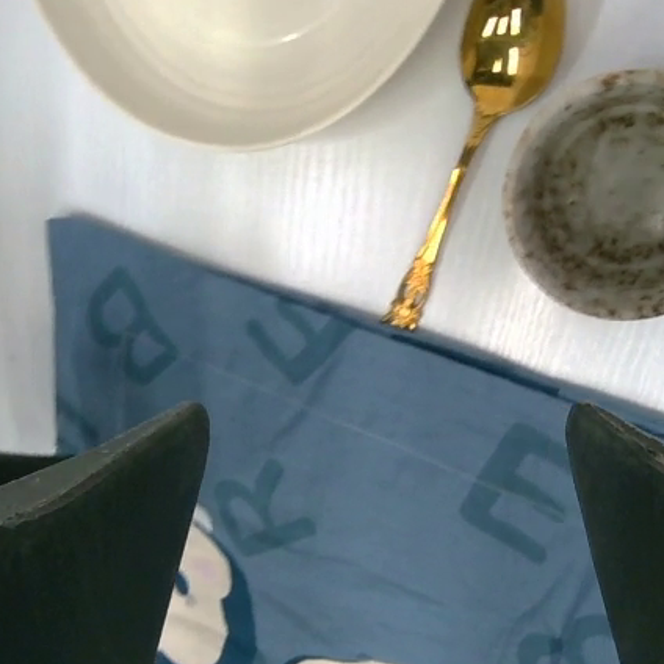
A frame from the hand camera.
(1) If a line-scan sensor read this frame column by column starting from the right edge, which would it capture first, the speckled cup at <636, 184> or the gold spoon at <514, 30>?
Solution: the speckled cup
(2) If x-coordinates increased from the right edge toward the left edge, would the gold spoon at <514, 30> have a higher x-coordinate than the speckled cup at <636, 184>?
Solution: yes
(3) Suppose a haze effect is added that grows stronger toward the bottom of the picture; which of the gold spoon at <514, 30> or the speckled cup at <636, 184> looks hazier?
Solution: the speckled cup
